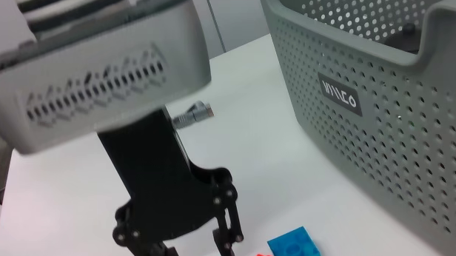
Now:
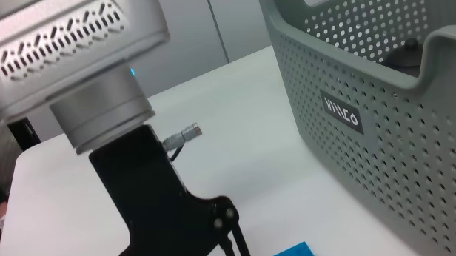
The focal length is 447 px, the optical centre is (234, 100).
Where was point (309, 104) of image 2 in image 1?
[306, 89]
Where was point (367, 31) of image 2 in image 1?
[365, 16]
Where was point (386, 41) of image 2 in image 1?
[383, 26]
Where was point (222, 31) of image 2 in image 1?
[218, 20]
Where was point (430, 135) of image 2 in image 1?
[430, 113]
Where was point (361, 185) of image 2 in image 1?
[360, 168]
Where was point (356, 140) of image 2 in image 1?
[354, 123]
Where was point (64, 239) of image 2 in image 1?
[61, 227]
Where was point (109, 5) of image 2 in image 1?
moved
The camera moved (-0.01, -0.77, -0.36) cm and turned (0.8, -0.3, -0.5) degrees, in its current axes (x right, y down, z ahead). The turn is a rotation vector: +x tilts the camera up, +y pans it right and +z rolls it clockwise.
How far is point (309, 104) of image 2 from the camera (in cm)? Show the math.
Same point in image 1: (306, 89)
Lens distortion: small
Corrected for the turn = (306, 89) rotated by (-0.8, 0.3, 0.5) degrees = (308, 96)
Disparity in y = 96 - 104 = -8 px, too small to triangulate
Estimated depth ≈ 39.6 cm
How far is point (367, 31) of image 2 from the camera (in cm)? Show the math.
Same point in image 1: (365, 16)
Lens distortion: small
Corrected for the turn = (365, 16) rotated by (-0.8, 0.3, 0.5) degrees = (368, 23)
Disparity in y = 23 - 31 = -8 px, too small to triangulate
Estimated depth ≈ 51.5 cm
